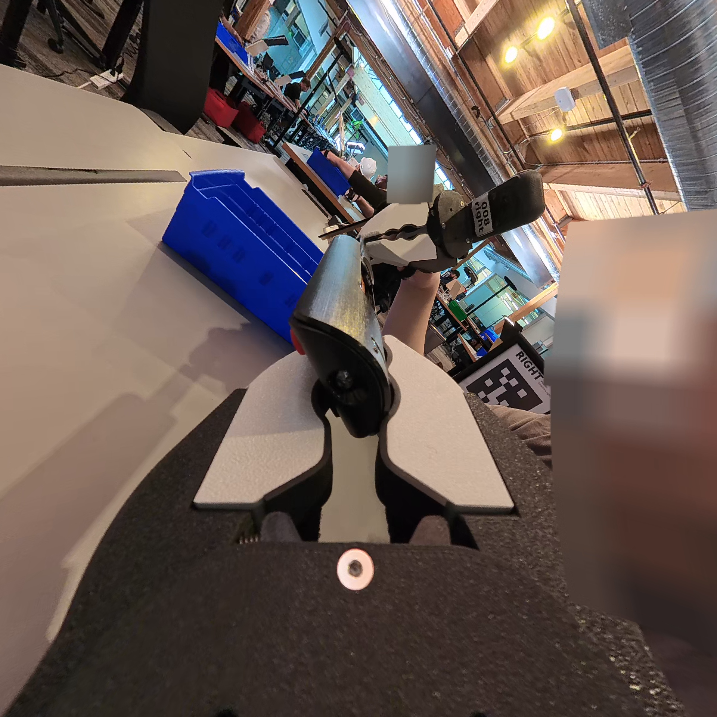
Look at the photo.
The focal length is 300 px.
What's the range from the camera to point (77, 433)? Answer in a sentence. The camera is 20.9 cm from point (77, 433).
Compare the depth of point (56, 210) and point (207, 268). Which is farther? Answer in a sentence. Point (207, 268) is deeper.
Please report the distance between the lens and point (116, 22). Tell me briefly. Estimated at 209.2 cm.
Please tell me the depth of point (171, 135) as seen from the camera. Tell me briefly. Roughly 74.1 cm.
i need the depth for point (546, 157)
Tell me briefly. 476.6 cm.
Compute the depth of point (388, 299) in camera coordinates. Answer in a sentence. Point (388, 299) sits about 235.4 cm away.
